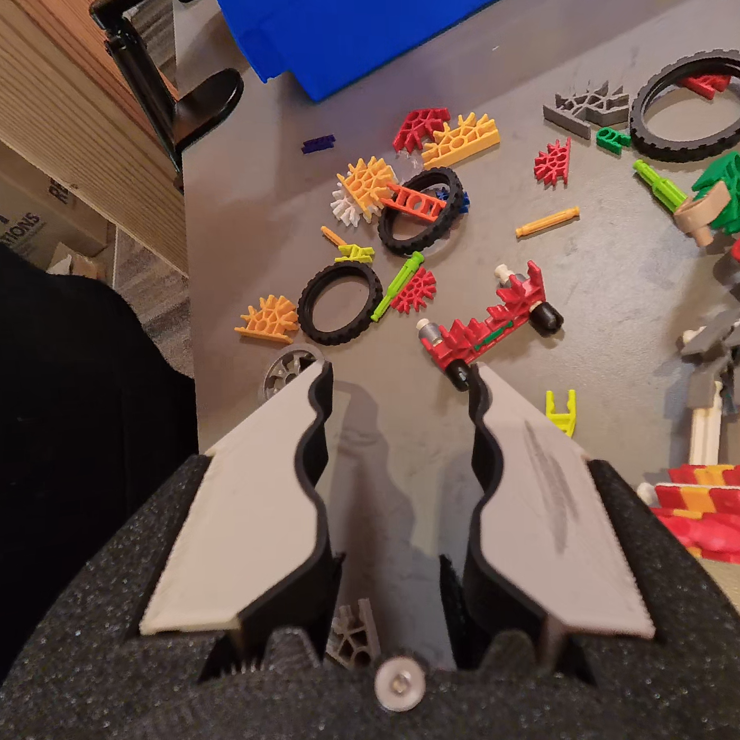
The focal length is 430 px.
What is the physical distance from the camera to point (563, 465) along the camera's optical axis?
0.086 meters

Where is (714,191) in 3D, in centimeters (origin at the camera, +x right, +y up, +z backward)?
(9.7, 4.9, -11.8)

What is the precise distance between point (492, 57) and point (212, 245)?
0.196 metres

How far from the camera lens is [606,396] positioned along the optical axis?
14.0cm

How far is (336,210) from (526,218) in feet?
0.332

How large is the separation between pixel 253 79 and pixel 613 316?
34.4 centimetres

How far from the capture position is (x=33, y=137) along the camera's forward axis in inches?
24.72

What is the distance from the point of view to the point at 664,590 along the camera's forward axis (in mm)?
60

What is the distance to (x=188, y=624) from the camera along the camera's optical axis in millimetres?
60

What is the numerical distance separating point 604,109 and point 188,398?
0.841 ft

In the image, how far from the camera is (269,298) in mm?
235

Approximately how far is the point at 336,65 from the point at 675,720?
0.327 m

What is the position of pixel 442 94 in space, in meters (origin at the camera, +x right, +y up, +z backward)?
(0.042, 0.149, -0.250)

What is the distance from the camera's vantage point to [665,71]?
17.5 cm

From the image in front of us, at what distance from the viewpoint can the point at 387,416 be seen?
17.8cm

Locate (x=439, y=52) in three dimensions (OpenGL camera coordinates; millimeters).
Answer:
(42, 182, -267)

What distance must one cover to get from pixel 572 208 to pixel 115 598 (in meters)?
0.197

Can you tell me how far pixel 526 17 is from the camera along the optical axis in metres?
0.243
